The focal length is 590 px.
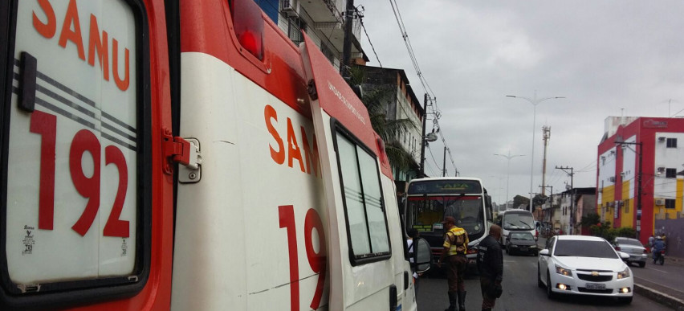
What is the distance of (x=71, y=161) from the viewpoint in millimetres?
1387

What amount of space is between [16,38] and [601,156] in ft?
276

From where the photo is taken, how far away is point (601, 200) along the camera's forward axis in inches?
3014

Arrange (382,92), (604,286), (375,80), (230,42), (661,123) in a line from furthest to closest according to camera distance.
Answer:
(661,123) → (375,80) → (382,92) → (604,286) → (230,42)

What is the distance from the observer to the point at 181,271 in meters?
1.78

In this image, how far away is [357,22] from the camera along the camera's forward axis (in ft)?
81.1

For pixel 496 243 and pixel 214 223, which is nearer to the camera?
pixel 214 223

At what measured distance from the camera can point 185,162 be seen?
178cm

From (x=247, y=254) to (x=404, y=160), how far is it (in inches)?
734

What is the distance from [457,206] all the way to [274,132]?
17518 millimetres

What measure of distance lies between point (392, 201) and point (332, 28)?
21.7 meters

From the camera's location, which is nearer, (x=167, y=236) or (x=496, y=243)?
(x=167, y=236)

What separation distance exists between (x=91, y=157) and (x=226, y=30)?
79 cm

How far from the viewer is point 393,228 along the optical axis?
4.75 meters

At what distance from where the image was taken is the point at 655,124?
59688 mm

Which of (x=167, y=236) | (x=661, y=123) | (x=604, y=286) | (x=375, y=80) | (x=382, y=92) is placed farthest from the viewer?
(x=661, y=123)

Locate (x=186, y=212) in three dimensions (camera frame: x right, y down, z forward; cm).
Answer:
(-48, 17, 180)

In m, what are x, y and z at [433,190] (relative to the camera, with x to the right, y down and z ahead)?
(3.00, 1.16, 19.41)

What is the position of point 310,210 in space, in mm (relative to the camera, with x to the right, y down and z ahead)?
(-149, 256, 2768)

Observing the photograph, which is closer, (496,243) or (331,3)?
(496,243)

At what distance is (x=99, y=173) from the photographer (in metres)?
1.49

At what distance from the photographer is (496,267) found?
356 inches

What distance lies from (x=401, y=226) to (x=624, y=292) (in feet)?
30.4
